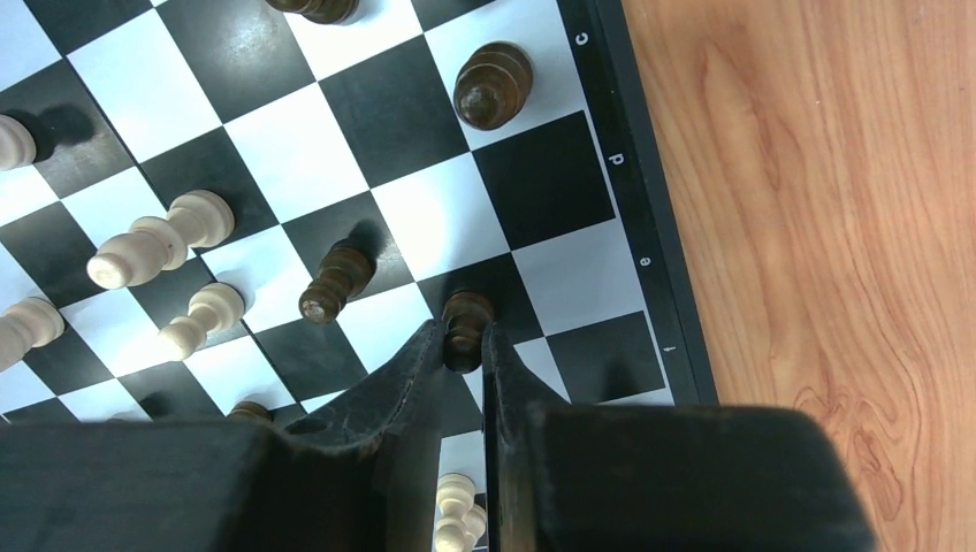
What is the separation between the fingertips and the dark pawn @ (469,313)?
7 mm
